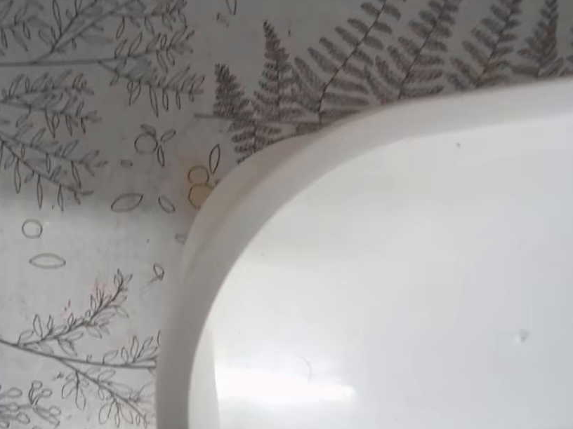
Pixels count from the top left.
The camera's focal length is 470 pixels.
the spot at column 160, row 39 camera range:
13.6 cm.
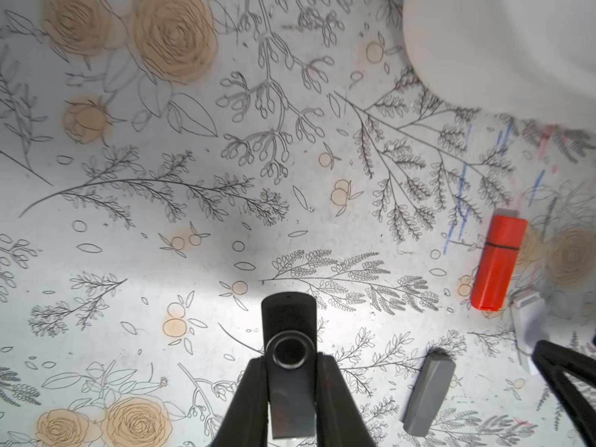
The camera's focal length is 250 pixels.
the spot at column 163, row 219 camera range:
12.5 cm.
